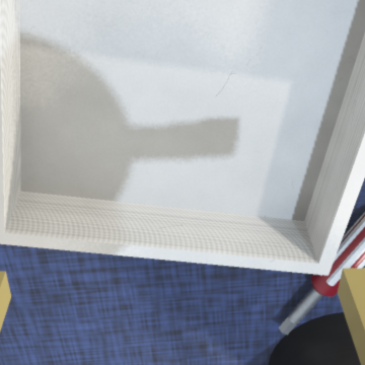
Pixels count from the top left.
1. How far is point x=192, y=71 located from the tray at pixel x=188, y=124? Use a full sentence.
In the real scene, point x=192, y=71 and the tray at pixel x=188, y=124 are separated by 1.0in, point to point.
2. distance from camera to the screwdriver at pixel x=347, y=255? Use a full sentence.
From the lens, the screwdriver at pixel x=347, y=255 is about 11.4in away.
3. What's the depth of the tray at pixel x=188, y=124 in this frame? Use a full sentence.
In this image, the depth of the tray at pixel x=188, y=124 is roughly 10.3in.
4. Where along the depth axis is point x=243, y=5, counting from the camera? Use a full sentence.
In camera coordinates, point x=243, y=5 has a depth of 9.2in.
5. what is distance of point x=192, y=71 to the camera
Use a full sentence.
The z-distance from the camera to point x=192, y=71 is 9.8in.
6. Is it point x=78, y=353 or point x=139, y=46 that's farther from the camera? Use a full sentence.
Of point x=78, y=353 and point x=139, y=46, the one with the larger depth is point x=78, y=353.
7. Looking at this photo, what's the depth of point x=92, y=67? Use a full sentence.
Measured from the camera, point x=92, y=67 is 9.7in away.
